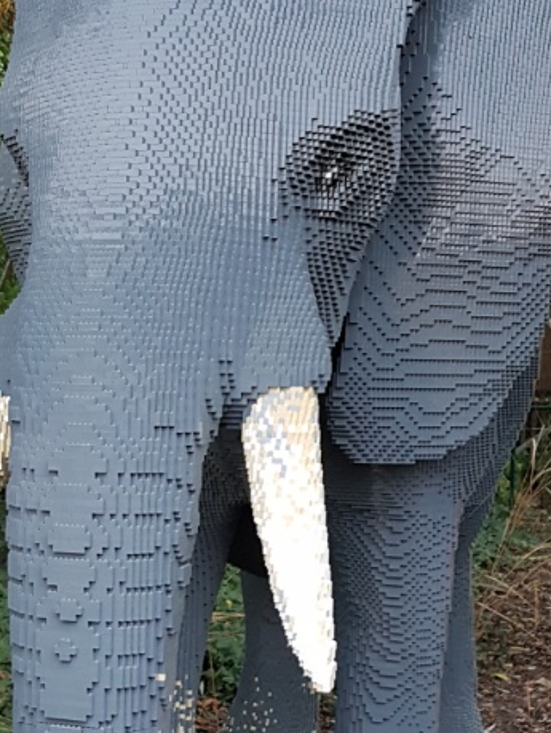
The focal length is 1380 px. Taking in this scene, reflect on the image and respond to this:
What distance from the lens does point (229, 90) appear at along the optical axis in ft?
7.33

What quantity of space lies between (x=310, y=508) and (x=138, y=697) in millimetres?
395

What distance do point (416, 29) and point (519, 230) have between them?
42 cm

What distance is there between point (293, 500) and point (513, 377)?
888 millimetres

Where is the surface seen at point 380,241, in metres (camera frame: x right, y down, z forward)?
(0.19, -0.22, 2.54)

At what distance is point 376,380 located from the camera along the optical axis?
2.58 metres

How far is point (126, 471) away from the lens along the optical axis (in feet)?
6.40

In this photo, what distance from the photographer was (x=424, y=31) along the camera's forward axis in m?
2.59

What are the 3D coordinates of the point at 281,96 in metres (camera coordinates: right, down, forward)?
(0.01, -0.43, 2.26)

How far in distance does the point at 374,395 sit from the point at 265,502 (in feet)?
1.87

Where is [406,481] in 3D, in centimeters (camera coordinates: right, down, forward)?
(26, 23, 278)

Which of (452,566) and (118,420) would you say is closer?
(118,420)

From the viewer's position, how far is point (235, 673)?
4713 millimetres

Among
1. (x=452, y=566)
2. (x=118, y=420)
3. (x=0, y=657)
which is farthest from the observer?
(x=0, y=657)

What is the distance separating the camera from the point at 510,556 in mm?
6318

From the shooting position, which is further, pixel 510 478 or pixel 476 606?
pixel 510 478

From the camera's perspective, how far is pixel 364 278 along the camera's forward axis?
2.53 m

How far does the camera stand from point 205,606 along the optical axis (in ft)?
8.60

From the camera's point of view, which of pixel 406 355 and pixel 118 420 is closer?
pixel 118 420

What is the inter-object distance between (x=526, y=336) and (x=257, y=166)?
0.82 m

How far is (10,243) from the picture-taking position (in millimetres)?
2598

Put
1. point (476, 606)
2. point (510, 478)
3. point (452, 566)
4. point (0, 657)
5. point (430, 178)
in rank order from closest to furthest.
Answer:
1. point (430, 178)
2. point (452, 566)
3. point (0, 657)
4. point (476, 606)
5. point (510, 478)

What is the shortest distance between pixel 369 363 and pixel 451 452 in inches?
14.4
